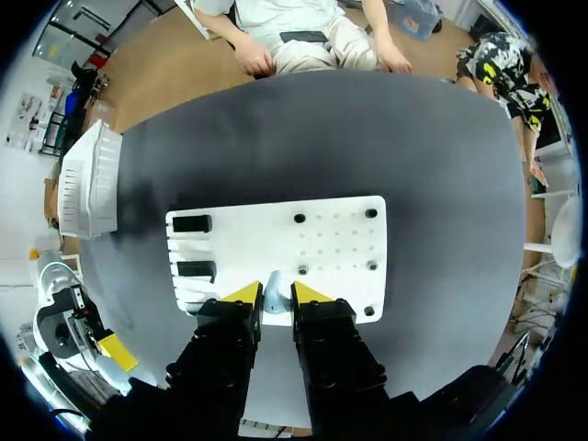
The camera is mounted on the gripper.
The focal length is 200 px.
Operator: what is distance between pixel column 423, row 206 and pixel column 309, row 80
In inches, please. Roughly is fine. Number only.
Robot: 9
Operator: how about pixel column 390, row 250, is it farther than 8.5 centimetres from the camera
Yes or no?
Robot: Yes
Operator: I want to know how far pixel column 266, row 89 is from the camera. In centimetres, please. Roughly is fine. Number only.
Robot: 23
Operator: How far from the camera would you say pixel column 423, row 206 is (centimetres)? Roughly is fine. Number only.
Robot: 20
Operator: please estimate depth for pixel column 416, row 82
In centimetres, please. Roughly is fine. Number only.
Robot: 19
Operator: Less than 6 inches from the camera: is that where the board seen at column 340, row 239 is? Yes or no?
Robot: No
